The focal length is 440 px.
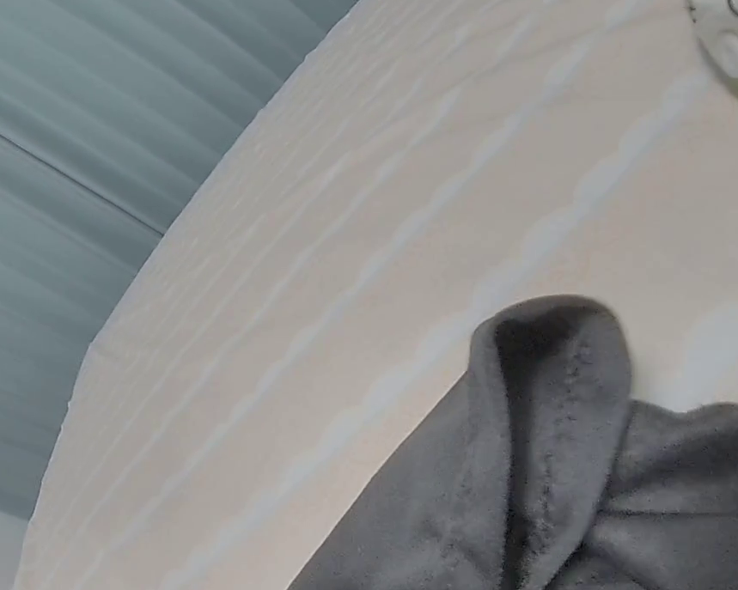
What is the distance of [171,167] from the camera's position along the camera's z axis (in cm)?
126.1

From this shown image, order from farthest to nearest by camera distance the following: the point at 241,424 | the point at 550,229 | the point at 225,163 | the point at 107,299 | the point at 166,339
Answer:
the point at 107,299 > the point at 225,163 > the point at 166,339 > the point at 241,424 > the point at 550,229

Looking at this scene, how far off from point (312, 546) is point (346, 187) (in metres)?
0.249

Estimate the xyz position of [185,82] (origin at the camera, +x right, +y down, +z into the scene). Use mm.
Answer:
(-500, -627, 1180)

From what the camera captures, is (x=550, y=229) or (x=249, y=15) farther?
(x=249, y=15)

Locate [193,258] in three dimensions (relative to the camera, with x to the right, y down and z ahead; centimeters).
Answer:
(-24.1, -5.7, 59.5)

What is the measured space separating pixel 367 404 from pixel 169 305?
0.456m

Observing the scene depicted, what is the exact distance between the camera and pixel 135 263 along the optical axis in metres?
1.350

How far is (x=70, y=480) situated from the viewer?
1.653 feet

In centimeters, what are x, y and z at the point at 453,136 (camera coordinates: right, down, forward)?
(5.0, -9.3, 26.3)

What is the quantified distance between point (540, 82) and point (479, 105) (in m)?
0.040

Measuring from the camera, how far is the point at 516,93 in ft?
0.797

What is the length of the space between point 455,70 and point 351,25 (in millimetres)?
556

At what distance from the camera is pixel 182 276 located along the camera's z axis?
23.13 inches

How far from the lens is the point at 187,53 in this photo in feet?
3.775

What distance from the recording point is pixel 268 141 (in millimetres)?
671

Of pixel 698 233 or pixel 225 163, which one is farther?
pixel 225 163

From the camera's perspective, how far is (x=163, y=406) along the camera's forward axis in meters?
0.353

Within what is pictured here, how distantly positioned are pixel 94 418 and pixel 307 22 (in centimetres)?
120.0

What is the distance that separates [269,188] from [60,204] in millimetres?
1106

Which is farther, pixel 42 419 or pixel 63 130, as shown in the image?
pixel 42 419

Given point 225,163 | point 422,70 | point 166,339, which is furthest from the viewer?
point 225,163

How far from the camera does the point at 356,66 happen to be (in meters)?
0.542
